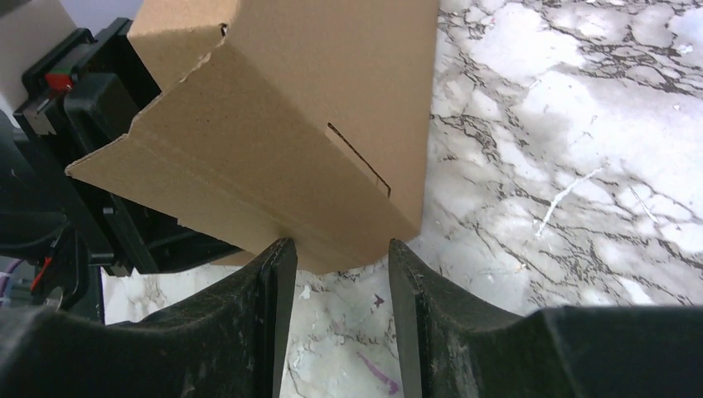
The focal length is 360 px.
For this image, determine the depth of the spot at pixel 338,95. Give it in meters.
I'd say 0.120 m.

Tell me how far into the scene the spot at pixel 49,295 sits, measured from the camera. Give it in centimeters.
About 34.5 cm.

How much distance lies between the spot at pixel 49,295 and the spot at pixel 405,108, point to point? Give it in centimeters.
My estimate is 38.8 cm.

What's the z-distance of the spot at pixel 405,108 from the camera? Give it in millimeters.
Roughly 172 mm.

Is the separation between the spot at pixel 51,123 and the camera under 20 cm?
Yes.

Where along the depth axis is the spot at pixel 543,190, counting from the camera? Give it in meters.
Somewhere near 0.164 m.

